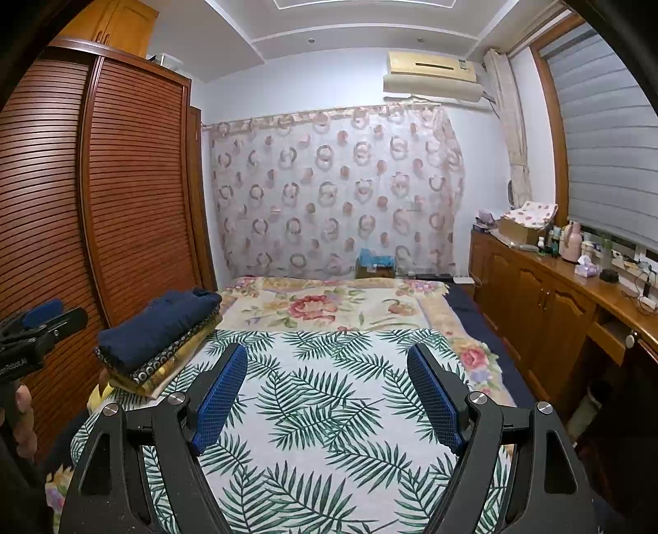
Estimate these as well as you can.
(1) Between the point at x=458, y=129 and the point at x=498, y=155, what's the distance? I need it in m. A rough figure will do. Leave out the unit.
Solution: 0.4
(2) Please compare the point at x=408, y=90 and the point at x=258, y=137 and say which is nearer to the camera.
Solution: point at x=408, y=90
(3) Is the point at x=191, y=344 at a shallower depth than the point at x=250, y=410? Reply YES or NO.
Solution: NO
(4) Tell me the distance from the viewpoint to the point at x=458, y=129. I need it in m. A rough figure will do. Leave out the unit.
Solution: 1.7
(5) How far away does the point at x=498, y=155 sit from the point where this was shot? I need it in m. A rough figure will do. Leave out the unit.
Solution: 1.7
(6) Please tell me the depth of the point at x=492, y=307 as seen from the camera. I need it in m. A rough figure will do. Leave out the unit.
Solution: 1.6
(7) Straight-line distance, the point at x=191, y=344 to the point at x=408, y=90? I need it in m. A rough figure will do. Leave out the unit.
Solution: 2.2
